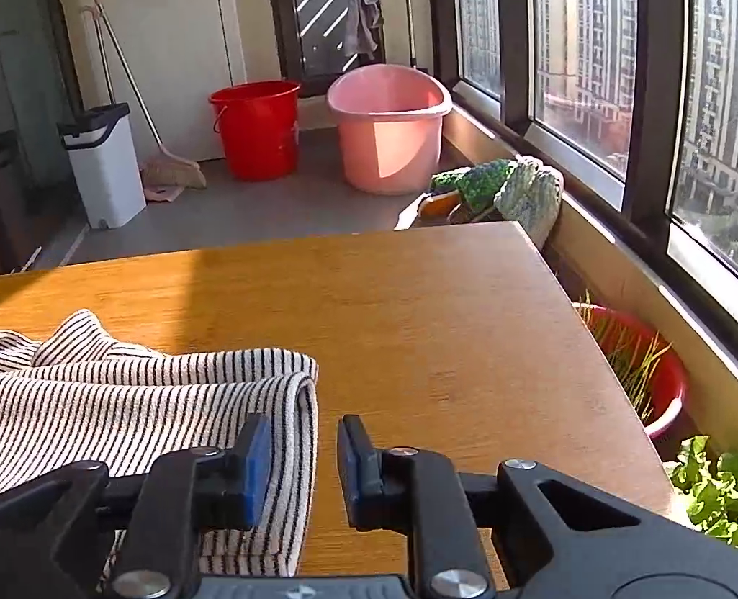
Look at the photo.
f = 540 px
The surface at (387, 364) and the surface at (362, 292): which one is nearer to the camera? the surface at (387, 364)
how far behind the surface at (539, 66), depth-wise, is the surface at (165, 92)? about 0.50 metres
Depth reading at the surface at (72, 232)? about 1.64 metres
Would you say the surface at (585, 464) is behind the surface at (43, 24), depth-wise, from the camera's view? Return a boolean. false
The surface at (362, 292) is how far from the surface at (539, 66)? about 1.40 metres
